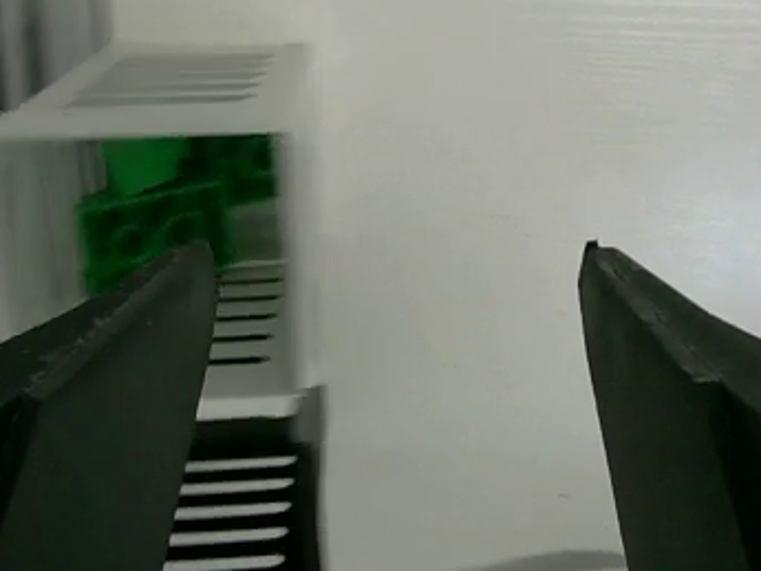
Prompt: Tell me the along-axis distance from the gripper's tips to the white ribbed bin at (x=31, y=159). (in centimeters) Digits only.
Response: 7.2

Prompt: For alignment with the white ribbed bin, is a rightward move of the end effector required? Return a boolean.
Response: false

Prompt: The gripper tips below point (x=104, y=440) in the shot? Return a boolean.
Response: false

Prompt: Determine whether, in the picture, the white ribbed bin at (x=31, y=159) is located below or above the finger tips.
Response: above

